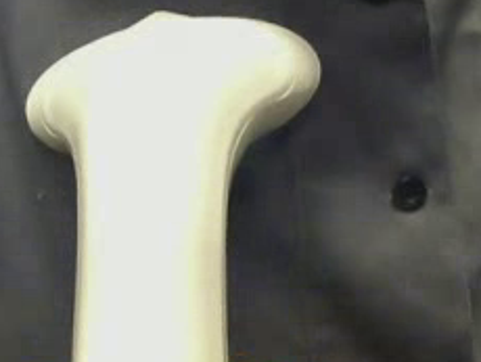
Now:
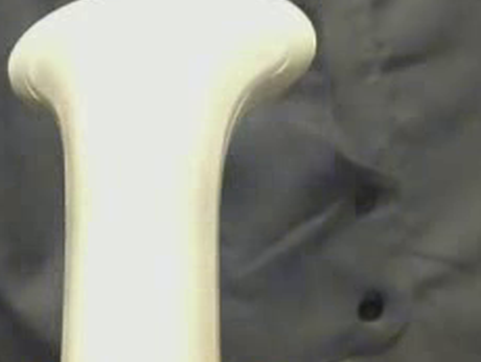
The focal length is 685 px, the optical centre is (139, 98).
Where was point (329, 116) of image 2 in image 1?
out of view
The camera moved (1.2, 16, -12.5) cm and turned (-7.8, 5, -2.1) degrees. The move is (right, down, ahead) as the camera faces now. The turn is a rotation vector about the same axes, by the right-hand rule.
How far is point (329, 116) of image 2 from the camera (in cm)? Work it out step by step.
Match in image 1: out of view, so can't triangulate
Depth ≈ 41.6 cm
